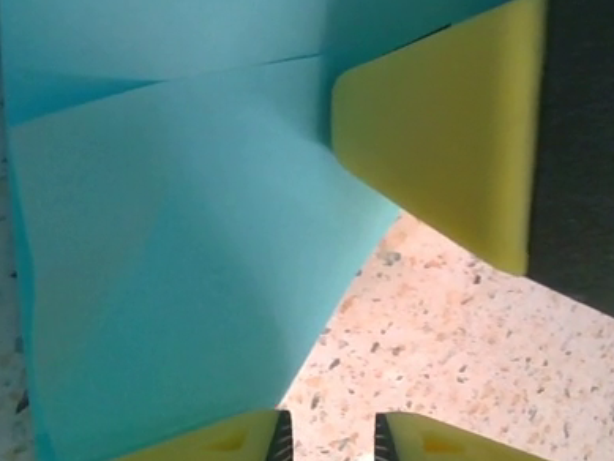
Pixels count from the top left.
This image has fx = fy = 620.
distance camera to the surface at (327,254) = 4.4 in
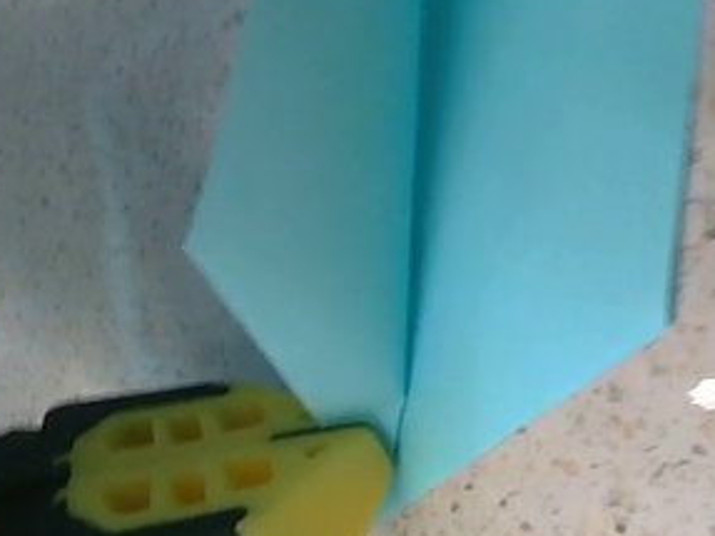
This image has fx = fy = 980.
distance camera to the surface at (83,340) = 14.3 in
